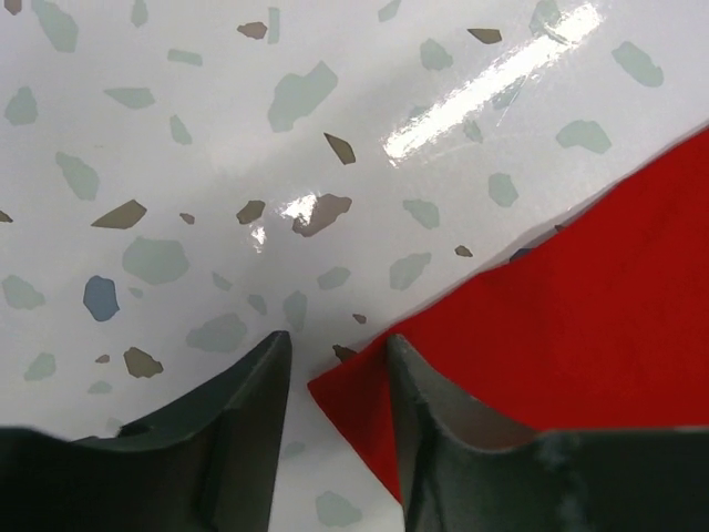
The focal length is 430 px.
1. the depth at point (116, 287), in millimeters? Just the number.
146
2. how about point (328, 89), is it farther than 80 mm from the camera
Yep.
3. So how far away from us is point (349, 265) in this picture, in millimeters? Just the number.
147
4. What's the camera depth reading for point (32, 357), in millimeters? Just the number.
150
5. Point (116, 287) to point (528, 256), how far, in millimeters? Just the number.
142
6. Say the depth of point (528, 256). Answer in millimeters. Just the number.
149
7. How far is point (249, 416) from me, looking through this camera, in millimeters? Just the number.
88
8. What is the distance between the camera and point (390, 469), in millimeters? Just the number.
163
